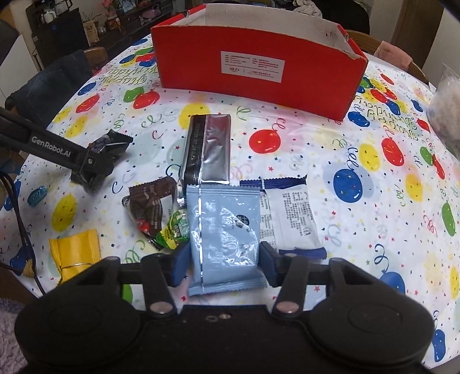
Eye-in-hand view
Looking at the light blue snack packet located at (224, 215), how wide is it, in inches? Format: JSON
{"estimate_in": 1.8}

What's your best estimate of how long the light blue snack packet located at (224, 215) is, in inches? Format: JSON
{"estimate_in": 2.9}

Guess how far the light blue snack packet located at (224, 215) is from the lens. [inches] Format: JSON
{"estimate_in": 5.8}

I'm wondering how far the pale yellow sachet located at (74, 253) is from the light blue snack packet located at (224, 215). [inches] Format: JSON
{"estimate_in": 5.6}

